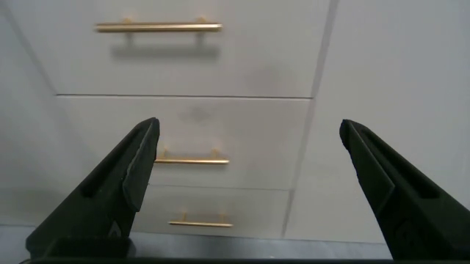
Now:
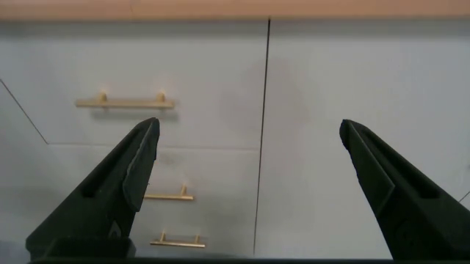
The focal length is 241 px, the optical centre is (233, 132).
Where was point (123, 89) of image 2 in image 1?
[155, 10]
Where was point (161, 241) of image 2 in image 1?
[181, 221]
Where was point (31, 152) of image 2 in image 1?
[41, 107]
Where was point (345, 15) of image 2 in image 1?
out of view
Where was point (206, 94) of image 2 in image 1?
[258, 14]
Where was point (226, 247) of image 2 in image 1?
[253, 228]
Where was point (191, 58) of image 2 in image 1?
out of view
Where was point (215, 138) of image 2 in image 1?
[261, 81]
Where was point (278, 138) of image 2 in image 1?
[336, 79]
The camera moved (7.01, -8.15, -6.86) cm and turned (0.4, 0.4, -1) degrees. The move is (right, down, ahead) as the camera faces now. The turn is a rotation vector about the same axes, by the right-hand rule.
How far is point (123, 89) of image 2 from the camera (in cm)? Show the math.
Same point in image 1: (155, 10)
Lens distortion: small
With the camera's turn undone = (155, 10) rotated by (-0.4, -0.4, 1) degrees = (156, 10)
Shift in y = 10 − 89 = -79 px
Pixels from centre = 10 − 132 = -122 px
Depth = (focal length × move down − pixels from centre × move ahead) / shift = (241 × (-8.15) − (-122) × (-6.86)) / (-79) = (-1964.15 − 836.92) / (-79) = -2801.07 / (-79) = 35.5 cm
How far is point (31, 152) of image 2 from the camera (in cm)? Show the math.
Same point in image 1: (41, 107)
Lens distortion: small
With the camera's turn undone = (41, 107) rotated by (-0.4, -0.4, 1) degrees = (39, 105)
Shift in y = 105 − 152 = -47 px
Pixels from centre = 105 − 132 = -27 px
Depth = (focal length × move down − pixels from centre × move ahead) / shift = (241 × (-8.15) − (-27) × (-6.86)) / (-47) = (-1964.15 − 185.22) / (-47) = -2149.37 / (-47) = 45.7 cm
